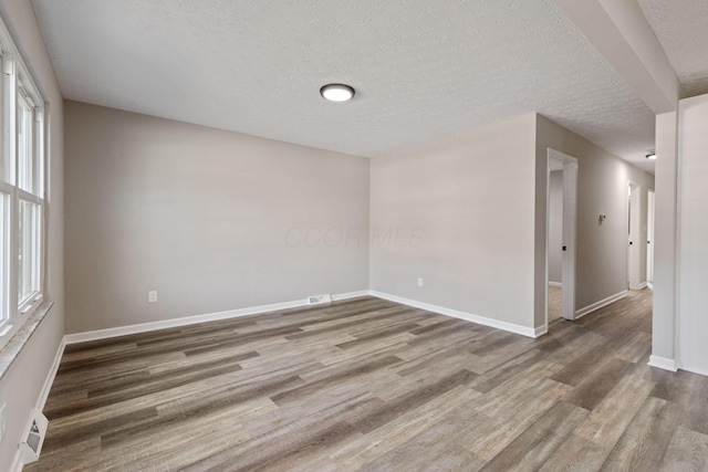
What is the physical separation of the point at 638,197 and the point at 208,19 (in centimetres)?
767

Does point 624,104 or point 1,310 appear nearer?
point 1,310

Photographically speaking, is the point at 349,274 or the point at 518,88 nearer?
the point at 518,88

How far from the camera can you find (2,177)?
1.52 meters

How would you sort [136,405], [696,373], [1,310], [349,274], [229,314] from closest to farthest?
[1,310] → [136,405] → [696,373] → [229,314] → [349,274]

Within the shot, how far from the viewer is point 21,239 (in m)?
1.99

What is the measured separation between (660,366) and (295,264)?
4098mm

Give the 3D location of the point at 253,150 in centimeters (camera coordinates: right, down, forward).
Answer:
(-136, -115, 432)

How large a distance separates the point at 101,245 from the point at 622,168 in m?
7.60

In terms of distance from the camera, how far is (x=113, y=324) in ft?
11.1

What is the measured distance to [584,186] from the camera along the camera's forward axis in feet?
14.2

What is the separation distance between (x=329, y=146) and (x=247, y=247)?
195cm

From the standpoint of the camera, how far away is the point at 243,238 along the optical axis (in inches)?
167

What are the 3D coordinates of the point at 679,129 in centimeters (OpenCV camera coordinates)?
(275, -90, 269)

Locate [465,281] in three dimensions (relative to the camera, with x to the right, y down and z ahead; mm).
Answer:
(1443, 589, 4137)

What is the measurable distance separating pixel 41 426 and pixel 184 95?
2.71m

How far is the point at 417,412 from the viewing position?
2.04 metres

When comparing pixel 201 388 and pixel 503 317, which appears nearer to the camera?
pixel 201 388

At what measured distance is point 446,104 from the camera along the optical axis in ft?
10.5

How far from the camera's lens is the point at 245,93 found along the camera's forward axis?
9.76 ft

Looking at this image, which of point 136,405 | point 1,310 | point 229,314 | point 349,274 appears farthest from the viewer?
point 349,274

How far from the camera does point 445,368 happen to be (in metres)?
2.68

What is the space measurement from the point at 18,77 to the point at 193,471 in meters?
2.27
